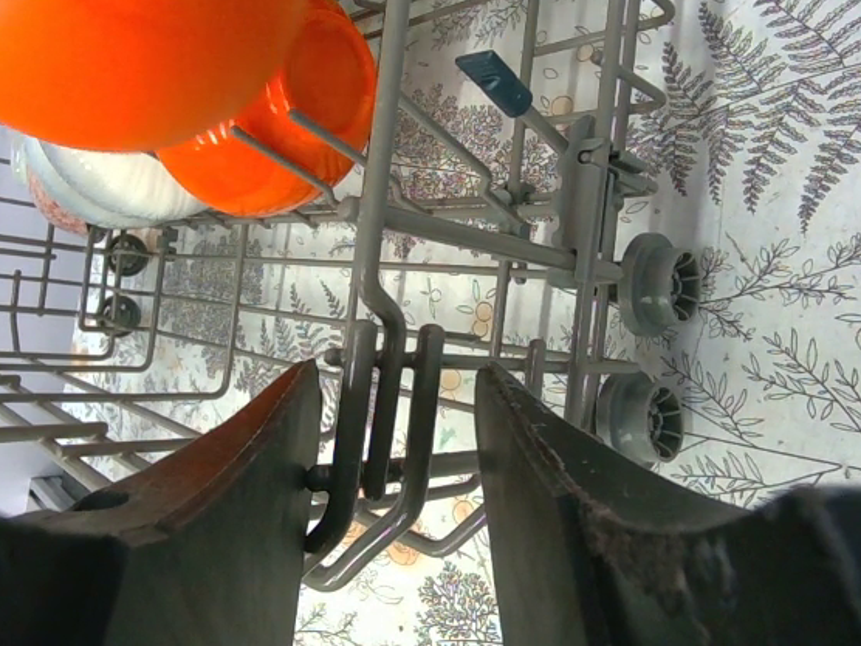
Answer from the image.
Q: Along the approach vector, what's the offset from the TCP to the bowl at pixel (106, 24)?
A: Approximately 4.8 centimetres
Q: For alignment with the bowl at pixel (106, 24), what lateral step should the arm take?
A: Left 6.0 centimetres
